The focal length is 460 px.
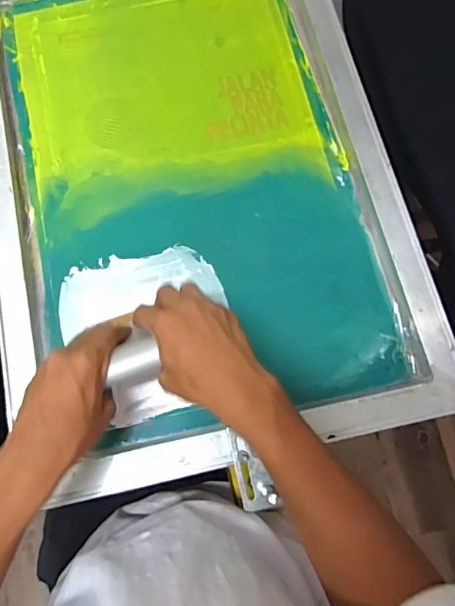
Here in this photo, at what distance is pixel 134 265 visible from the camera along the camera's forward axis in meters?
0.527

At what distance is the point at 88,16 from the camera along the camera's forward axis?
58.1cm

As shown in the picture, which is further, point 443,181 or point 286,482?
point 443,181

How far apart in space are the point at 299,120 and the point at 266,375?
1.180 feet

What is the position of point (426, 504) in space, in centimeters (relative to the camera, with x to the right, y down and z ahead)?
(53.5, 54.3, 136.2)

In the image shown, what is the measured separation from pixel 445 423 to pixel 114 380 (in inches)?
49.14

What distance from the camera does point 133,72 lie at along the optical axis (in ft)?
1.864

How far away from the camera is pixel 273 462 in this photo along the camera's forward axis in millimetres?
348

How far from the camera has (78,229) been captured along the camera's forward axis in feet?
1.725

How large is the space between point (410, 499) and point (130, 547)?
1.144m

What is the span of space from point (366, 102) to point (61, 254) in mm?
405

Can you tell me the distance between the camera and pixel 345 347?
1.746 ft

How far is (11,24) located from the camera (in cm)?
57.3

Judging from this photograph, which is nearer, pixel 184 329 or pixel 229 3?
pixel 184 329

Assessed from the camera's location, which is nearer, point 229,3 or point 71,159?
point 71,159

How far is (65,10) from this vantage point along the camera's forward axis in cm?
58.2

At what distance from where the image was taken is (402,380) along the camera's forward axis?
20.63 inches

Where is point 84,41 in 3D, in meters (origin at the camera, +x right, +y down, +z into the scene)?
(-0.188, -0.346, 0.570)

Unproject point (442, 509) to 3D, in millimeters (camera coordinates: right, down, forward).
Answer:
(573, 553, 1356)

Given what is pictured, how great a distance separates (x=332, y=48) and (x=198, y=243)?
0.296m

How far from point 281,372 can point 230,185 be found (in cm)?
22.7

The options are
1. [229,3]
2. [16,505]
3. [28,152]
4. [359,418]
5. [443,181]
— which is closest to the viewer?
[16,505]

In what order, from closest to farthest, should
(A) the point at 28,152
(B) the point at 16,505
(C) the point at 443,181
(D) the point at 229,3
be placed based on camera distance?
1. (B) the point at 16,505
2. (A) the point at 28,152
3. (D) the point at 229,3
4. (C) the point at 443,181
